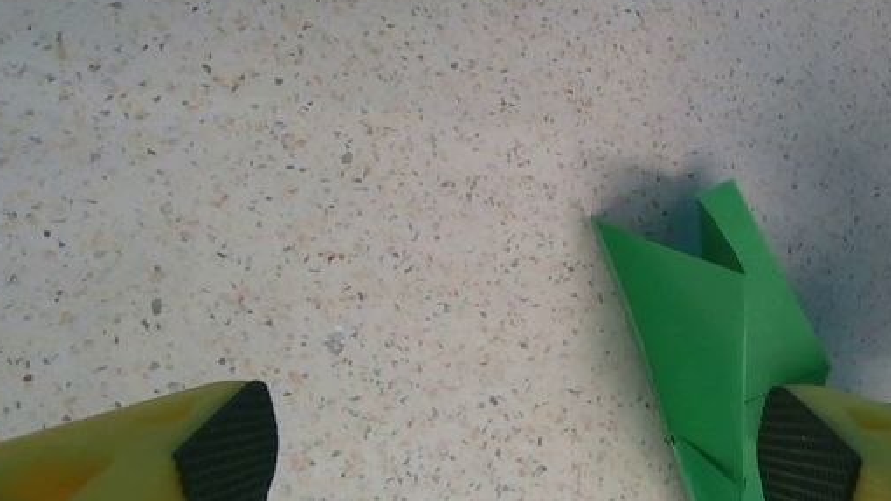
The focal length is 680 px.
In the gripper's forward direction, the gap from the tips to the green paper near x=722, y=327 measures 6 inches.
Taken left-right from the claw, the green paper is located 3 inches to the right.
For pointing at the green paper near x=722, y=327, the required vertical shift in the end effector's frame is down.
